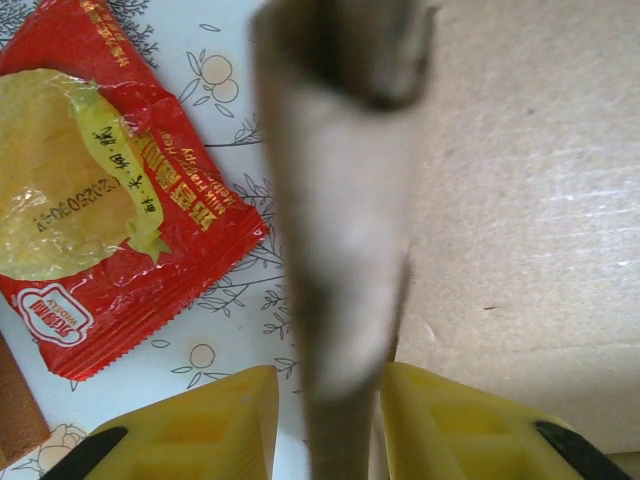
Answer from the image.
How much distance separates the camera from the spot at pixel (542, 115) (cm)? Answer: About 12.4 centimeters
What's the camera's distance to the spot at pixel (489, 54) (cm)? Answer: About 12.4 centimeters
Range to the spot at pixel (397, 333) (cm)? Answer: About 12.6 centimeters
